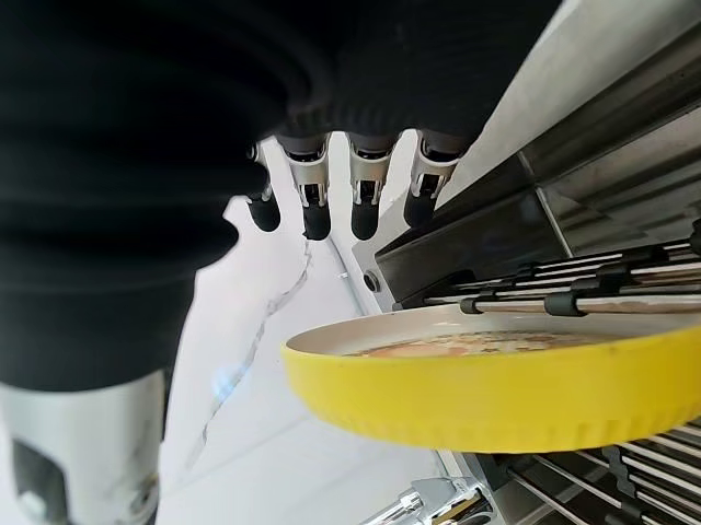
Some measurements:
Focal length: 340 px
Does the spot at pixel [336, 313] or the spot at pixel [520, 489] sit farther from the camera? the spot at pixel [336, 313]
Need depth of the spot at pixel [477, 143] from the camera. approximately 16.5 cm
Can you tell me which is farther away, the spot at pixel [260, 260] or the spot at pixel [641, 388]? the spot at pixel [260, 260]
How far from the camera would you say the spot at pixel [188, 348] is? approximately 48.1 cm
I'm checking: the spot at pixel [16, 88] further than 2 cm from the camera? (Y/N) Y
